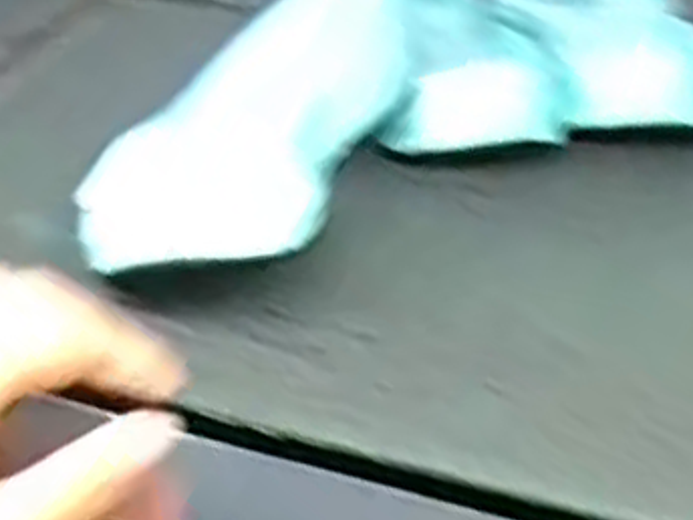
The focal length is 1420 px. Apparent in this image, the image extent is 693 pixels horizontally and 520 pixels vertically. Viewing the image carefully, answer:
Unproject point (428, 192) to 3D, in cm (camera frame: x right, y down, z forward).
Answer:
(3.0, -2.5, 52.3)

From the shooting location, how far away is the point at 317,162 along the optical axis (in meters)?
0.470

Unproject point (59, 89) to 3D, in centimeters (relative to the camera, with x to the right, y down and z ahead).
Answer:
(-12.3, -7.3, 60.1)

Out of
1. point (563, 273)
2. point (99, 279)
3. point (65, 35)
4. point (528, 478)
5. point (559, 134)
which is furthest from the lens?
point (65, 35)

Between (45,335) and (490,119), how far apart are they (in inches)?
9.69

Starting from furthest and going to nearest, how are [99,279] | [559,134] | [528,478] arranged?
[559,134], [99,279], [528,478]

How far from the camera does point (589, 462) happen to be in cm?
39.1

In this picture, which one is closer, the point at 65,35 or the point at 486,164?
the point at 486,164

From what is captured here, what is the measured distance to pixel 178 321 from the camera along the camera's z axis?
1.371 ft

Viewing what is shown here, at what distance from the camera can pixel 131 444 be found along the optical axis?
1.068ft

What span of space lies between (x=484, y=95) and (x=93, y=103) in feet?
0.598

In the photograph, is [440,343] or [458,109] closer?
[440,343]

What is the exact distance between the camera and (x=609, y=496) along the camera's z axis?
375 millimetres

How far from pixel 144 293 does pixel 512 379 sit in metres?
0.115

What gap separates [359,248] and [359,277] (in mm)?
16

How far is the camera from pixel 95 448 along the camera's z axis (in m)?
0.320

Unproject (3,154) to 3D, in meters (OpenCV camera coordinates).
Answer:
(-0.138, -0.042, 0.561)

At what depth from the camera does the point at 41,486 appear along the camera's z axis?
30.9cm

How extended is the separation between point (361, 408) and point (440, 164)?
0.158m

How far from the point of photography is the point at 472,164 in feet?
1.775

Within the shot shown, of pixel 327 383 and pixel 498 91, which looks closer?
pixel 327 383

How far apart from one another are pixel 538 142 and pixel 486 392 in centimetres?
14.7

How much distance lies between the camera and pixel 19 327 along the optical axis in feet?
1.060
